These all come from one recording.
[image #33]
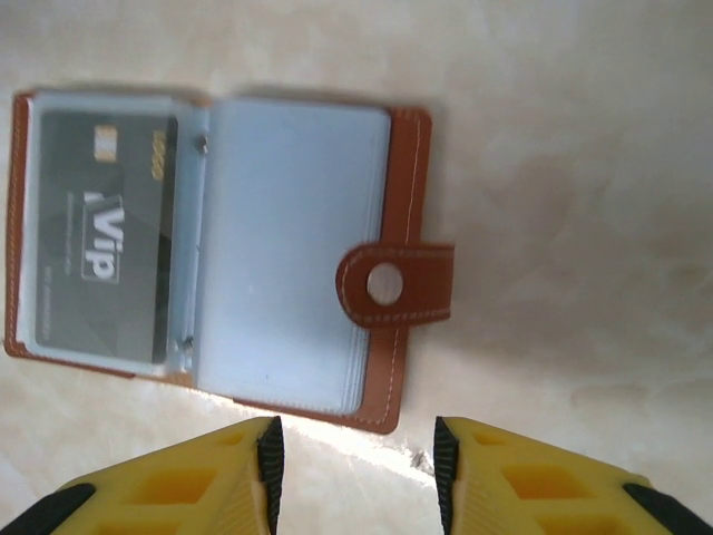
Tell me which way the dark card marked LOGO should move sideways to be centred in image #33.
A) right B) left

A)

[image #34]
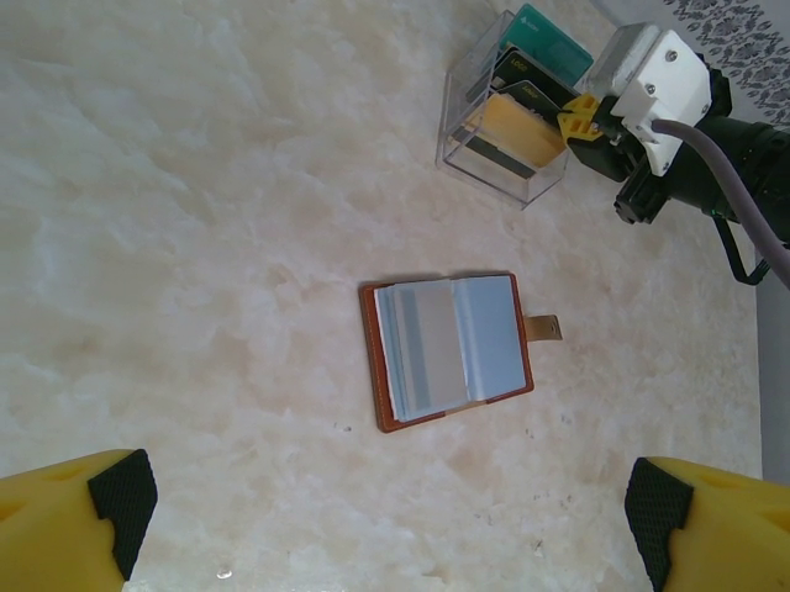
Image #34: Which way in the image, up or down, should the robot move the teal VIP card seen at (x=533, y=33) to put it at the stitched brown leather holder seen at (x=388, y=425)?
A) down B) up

A)

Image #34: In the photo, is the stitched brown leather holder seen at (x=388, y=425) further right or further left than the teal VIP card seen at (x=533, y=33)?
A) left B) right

A)

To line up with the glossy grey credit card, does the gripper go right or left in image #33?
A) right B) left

B)

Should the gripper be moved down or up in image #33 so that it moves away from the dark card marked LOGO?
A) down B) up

A)

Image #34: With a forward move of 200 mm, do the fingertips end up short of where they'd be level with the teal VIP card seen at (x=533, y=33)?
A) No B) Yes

B)

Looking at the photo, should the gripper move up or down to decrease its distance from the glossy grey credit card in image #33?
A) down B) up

B)

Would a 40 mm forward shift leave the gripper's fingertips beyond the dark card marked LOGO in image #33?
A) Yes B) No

B)

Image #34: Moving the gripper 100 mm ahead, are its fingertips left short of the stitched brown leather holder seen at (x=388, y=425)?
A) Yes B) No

A)

